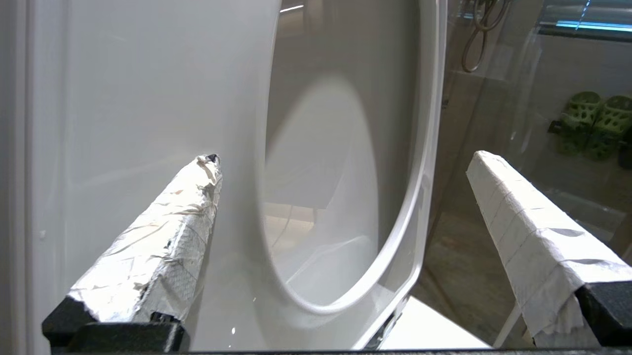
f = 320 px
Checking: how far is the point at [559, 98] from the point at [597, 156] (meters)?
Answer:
Around 0.265 m
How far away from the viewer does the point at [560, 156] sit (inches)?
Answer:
Around 51.3 in
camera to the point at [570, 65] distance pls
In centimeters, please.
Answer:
Around 123.8 cm
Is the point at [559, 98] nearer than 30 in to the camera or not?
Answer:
No
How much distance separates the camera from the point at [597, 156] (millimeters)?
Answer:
Around 1228 mm
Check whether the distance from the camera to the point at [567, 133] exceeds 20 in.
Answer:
Yes
